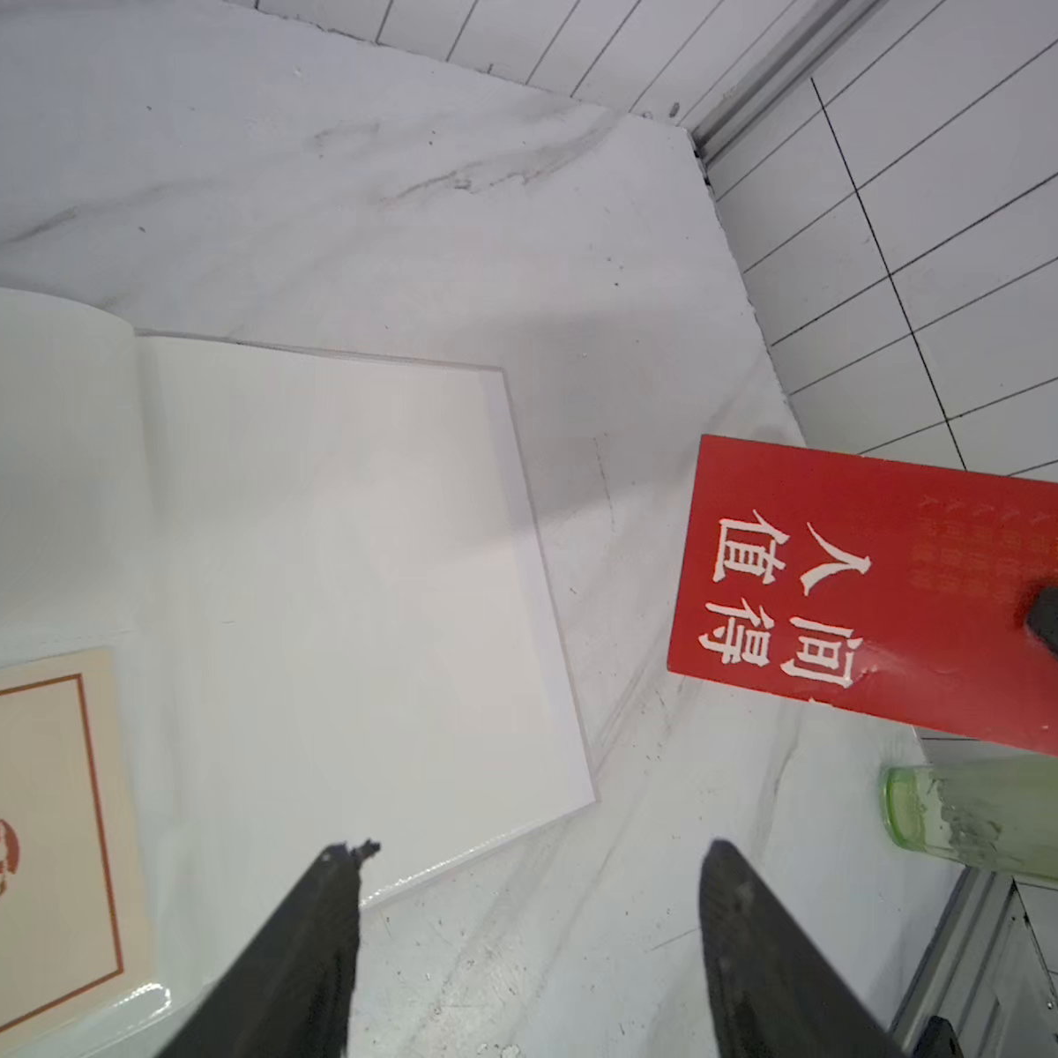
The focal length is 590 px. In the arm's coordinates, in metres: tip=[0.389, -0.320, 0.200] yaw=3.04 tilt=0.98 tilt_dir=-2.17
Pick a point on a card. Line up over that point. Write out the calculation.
Card: pixel (862, 582)
Going straight down, the gripper lands at: (248, 808)
Error right in the picture ≈ 0.170 m
Error up in the picture ≈ 0.074 m
Picture right, in the arm's axes = (cos(yaw), sin(yaw)) = (cos(3.04), sin(3.04)) = (-0.995, 0.101)
Picture up, in the arm's axes = (-sin(yaw), cos(yaw)) = (-0.101, -0.995)
Move = error right × picture right + error up × picture up = 0.170 × (-0.995, 0.101) + 0.074 × (-0.101, -0.995) = (-0.177, -0.056) m
Goal = tip + move = (0.389, -0.320) + (-0.177, -0.056) = (0.212, -0.376) m
Length of the move = √((-0.177)² + (-0.056)²) = 0.186 m
Lined up already (within 0.02 m)? 0.186 ≥ 0.02, so no
